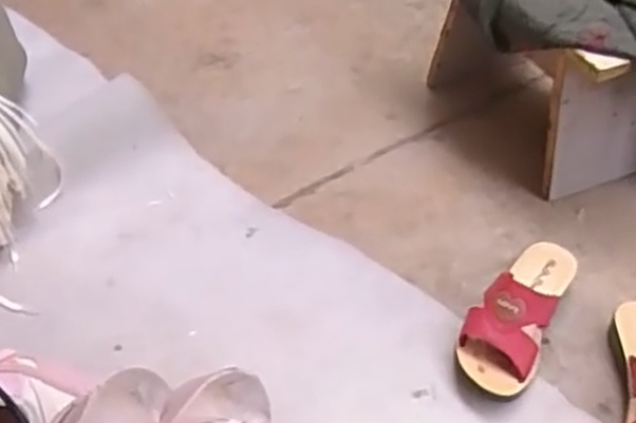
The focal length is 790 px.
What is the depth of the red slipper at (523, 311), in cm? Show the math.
Opposite edges: (549, 242), (487, 395)
Real size parallel to the image plane: about 18.8 cm
Size in pixels = sqrt((549 - 487)^2 + (395 - 242)^2) = 165 px
Distance = focal length * real size / size in pixels = 790 * 18.8 / 165 = 90.0 cm
